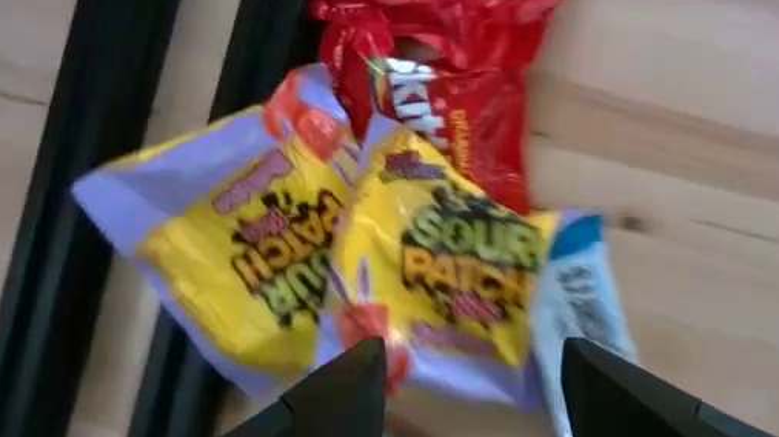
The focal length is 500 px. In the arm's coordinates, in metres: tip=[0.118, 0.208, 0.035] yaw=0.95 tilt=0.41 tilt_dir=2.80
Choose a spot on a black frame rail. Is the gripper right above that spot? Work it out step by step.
Black frame rail: at (120, 26)
Where the gripper would land: (483, 350)
Error right in the picture ~ -0.118 m
Error up in the picture ~ 0.104 m
Picture right, in the arm's axes = (cos(yaw), sin(yaw)) = (cos(0.95), sin(0.95)) = (0.582, 0.813)
Picture up, in the arm's axes = (-sin(yaw), cos(yaw)) = (-0.813, 0.582)
Move = error right * picture right + error up * picture up = -0.118 * (0.582, 0.813) + 0.104 * (-0.813, 0.582) = (-0.153, -0.035) m
New position = tip + move = (0.118, 0.208) + (-0.153, -0.035) = (-0.035, 0.173) m
Length of the move = sqrt((-0.153)**2 + (-0.035)**2) = 0.157 m
Lined up (within 0.02 m)? 0.157 >= 0.02, so no
